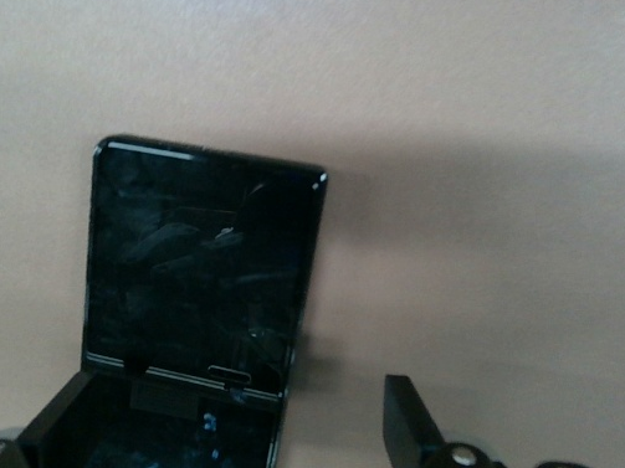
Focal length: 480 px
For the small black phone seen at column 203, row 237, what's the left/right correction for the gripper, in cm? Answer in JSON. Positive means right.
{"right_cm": -1.2}
